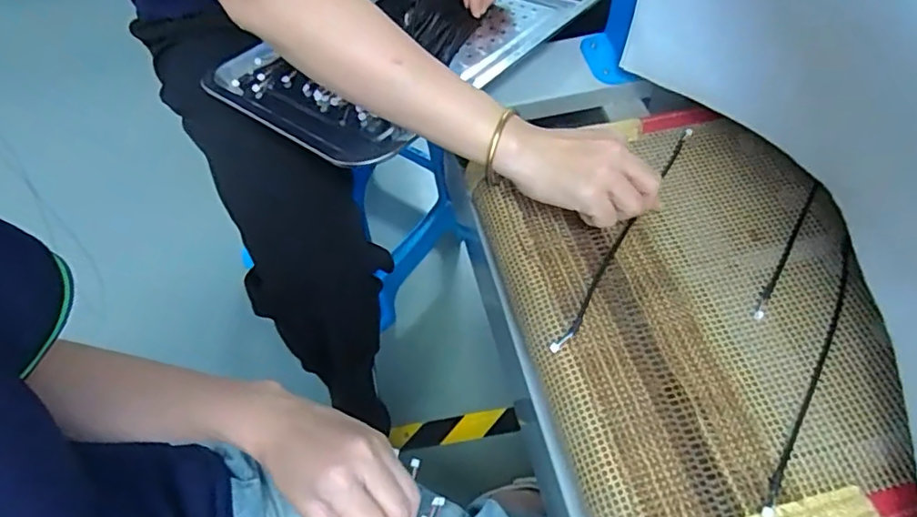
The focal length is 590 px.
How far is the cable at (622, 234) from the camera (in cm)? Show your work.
Endpoints: (691, 129), (553, 354)
Actual span ≈ 23.2 cm
Span in pixels = √((691 - 553)² + (354 - 129)²) = 264 px
Distance from the camera = focal length · actual span / span in pixels = 590 · 23.2 / 264 = 51.8 cm
